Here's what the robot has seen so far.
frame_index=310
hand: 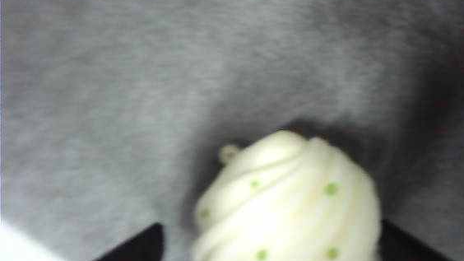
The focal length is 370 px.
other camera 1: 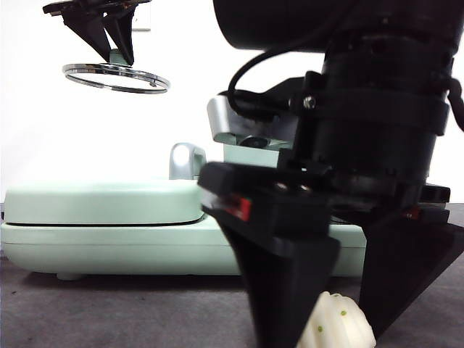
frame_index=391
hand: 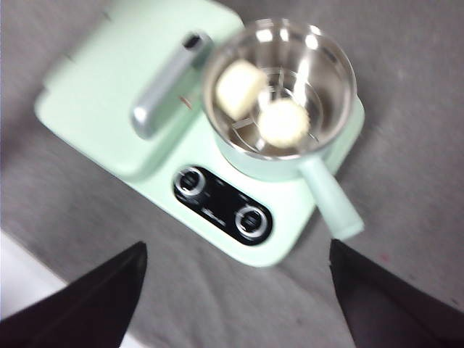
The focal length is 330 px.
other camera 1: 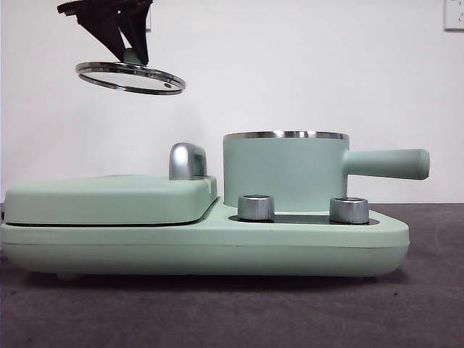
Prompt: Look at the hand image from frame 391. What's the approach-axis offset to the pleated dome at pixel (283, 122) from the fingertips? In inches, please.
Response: 9.2 inches forward.

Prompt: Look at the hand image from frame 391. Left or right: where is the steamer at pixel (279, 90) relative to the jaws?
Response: Going by the photo, right.

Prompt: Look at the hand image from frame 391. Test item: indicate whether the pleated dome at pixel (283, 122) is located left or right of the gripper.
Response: It's right for the pleated dome at pixel (283, 122).

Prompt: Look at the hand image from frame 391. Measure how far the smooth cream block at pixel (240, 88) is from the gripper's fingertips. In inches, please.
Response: Distance is 10.1 inches.

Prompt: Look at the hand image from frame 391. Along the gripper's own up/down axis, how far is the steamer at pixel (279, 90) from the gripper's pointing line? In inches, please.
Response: Target offset 0.9 inches up.

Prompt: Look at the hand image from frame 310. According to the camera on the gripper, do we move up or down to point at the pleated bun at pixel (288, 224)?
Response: Up, in the image.

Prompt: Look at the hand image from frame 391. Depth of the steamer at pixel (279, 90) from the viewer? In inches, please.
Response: It's about 15.0 inches away.

